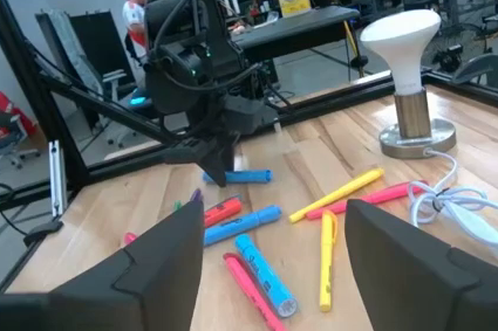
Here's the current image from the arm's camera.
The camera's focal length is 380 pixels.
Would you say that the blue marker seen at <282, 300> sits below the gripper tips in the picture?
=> Yes.
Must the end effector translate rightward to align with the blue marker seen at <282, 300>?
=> Yes
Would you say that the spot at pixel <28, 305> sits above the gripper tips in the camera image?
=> No.
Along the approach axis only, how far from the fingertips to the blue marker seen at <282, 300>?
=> That'd be 0.152 metres.
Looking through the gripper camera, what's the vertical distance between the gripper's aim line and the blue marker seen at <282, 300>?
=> That's 0.168 metres down, gripper frame.
